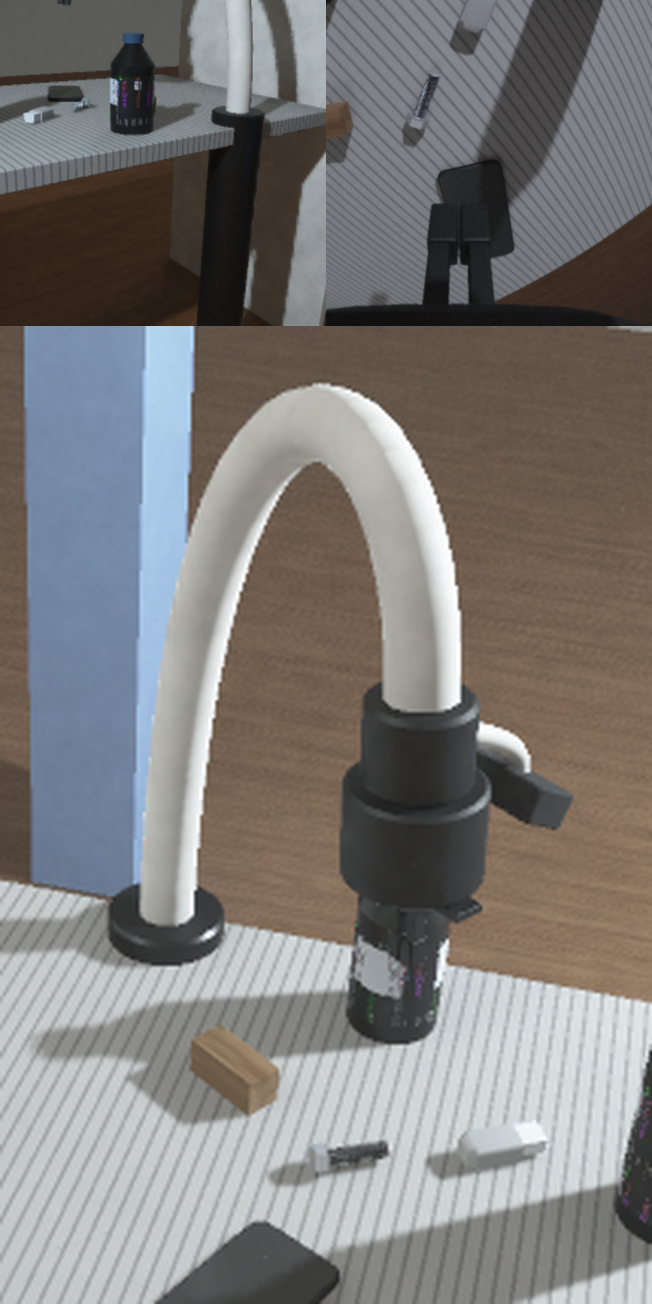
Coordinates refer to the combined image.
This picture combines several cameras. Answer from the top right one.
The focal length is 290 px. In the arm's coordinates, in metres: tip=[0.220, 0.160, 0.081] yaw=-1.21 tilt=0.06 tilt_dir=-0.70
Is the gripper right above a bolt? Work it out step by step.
Bolt: at (423, 103)
Spot straight below the gripper: (448, 91)
Error right in the image ≈ -0.023 m
Error up in the image ≈ -0.008 m
Image right, in the arm's axes = (cos(yaw), sin(yaw)) = (cos(-1.21), sin(-1.21)) = (0.353, -0.936)
Image up, in the arm's axes = (-sin(yaw), cos(yaw)) = (0.936, 0.353)
Move = error right · image right + error up · image up = -0.023 · (0.353, -0.936) + (-0.008) · (0.936, 0.353) = (-0.016, 0.019) m
Goal = tip + move = (0.220, 0.160) + (-0.016, 0.019) = (0.204, 0.179) m
Length of the move = √((-0.016)² + 0.019²) = 0.025 m
Lined up (within 0.02 m)? 0.025 ≥ 0.02, so no
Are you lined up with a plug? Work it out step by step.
Plug: at (481, 1)
Spot straight below the gripper: (448, 91)
Error right in the image ≈ 0.027 m
Error up in the image ≈ 0.082 m
Image right, in the arm's axes = (cos(yaw), sin(yaw)) = (cos(-1.21), sin(-1.21)) = (0.353, -0.936)
Image up, in the arm's axes = (-sin(yaw), cos(yaw)) = (0.936, 0.353)
Move = error right · image right + error up · image up = 0.027 · (0.353, -0.936) + 0.082 · (0.936, 0.353) = (0.086, 0.004) m
Goal = tip + move = (0.220, 0.160) + (0.086, 0.004) = (0.306, 0.164) m
Length of the move = √(0.086² + 0.004²) = 0.086 m
Lined up (within 0.02 m)? 0.086 ≥ 0.02, so no
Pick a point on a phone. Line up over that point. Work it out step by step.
Phone: at (481, 190)
Spot straight below the gripper: (448, 91)
Error right in the image ≈ 0.034 m
Error up in the image ≈ -0.106 m
Image right, in the arm's axes = (cos(yaw), sin(yaw)) = (cos(-1.21), sin(-1.21)) = (0.353, -0.936)
Image up, in the arm's axes = (-sin(yaw), cos(yaw)) = (0.936, 0.353)
Move = error right · image right + error up · image up = 0.034 · (0.353, -0.936) + (-0.106) · (0.936, 0.353) = (-0.087, -0.069) m
Goal = tip + move = (0.220, 0.160) + (-0.087, -0.069) = (0.133, 0.091) m
Length of the move = √((-0.087)² + (-0.069)²) = 0.111 m
Already lined up (within 0.02 m)? 0.111 ≥ 0.02, so no
